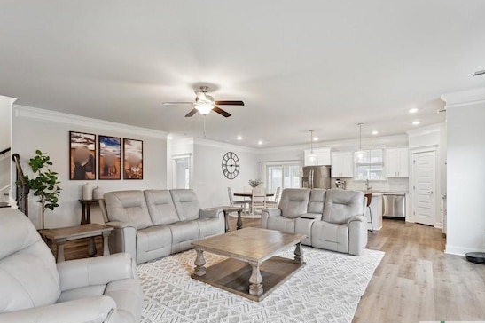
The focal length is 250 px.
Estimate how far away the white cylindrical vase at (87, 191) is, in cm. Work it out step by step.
Edge pixels: (87, 182), (87, 200)
Physical span ≈ 36.7 cm
Apparent span = 200 - 182 = 18 px
Distance = focal length · physical span / apparent span = 250 · 36.7 / 18 = 509.7 cm
